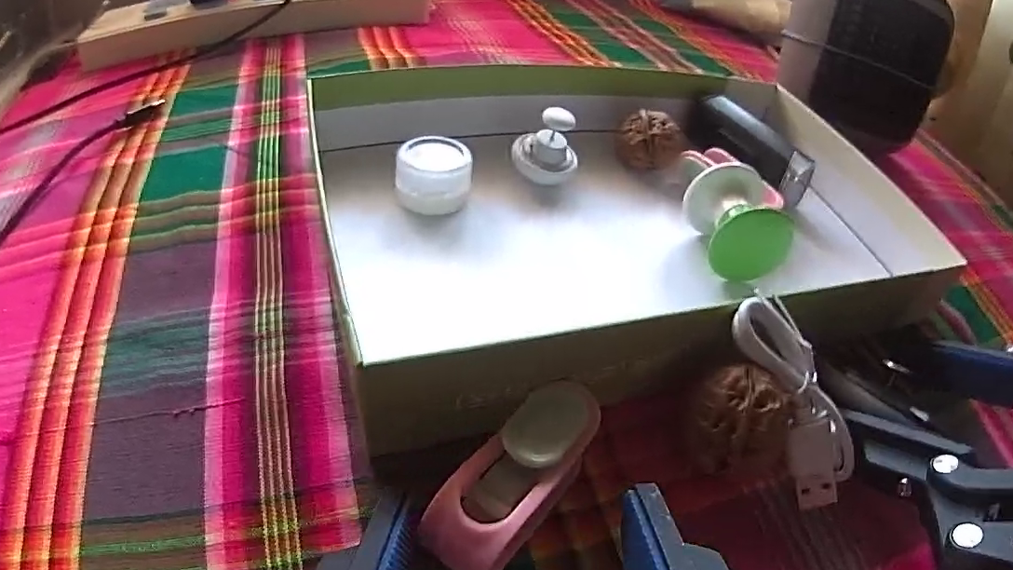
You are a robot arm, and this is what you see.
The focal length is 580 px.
**After turning the picture upside down, would the walnut end up nearer the top edge than the grey-green insert?
[A] yes [B] no**
B

**If a printer prints this photo starting from its bottom edge, which of the dark heater or the white jar gets printed first?
[A] the white jar [B] the dark heater**
A

**Does reaching the white jar with the camera take a longer move than reaching the power strip?
[A] no [B] yes**
A

**Suppose a caption reads 'the white jar appears on the right side of the power strip'. Is the caption correct?
[A] yes [B] no**
A

**After turning the printed photo 180 degrees, which side of the power strip is the white jar on, right or left?
[A] left [B] right**
A

**Should I advise someone starting from the green-and-white spool to search to the left in the image for the grey-green insert?
[A] yes [B] no**
A

